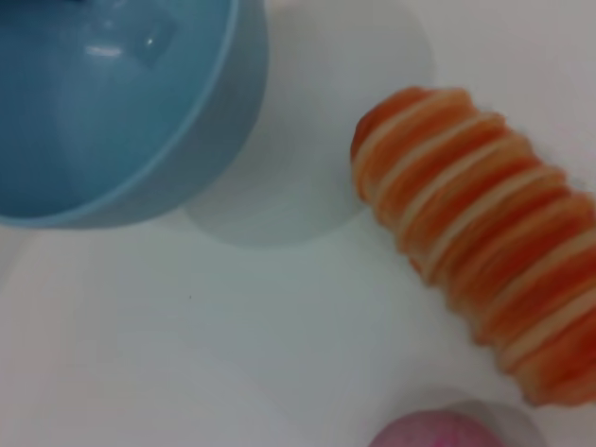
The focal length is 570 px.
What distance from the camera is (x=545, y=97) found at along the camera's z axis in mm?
247

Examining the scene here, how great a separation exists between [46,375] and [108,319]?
0.048m

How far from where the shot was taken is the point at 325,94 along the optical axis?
0.294m

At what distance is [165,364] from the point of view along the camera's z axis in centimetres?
29.2

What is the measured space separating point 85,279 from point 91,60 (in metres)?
0.121

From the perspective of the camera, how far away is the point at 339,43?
0.301 m

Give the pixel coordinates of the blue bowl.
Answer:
(111, 100)

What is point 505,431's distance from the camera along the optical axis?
22.8 centimetres

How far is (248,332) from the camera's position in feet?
0.909

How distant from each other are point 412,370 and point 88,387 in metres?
0.173

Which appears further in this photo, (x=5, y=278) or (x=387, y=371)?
(x=5, y=278)

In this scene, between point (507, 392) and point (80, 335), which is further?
point (80, 335)

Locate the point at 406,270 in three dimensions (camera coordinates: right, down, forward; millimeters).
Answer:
(48, 21, 255)

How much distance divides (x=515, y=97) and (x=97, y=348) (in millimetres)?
243

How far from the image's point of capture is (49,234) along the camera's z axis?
345mm

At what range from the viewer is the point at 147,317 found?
0.993 feet

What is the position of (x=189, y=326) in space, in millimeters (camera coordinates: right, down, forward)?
(-55, 52, 291)
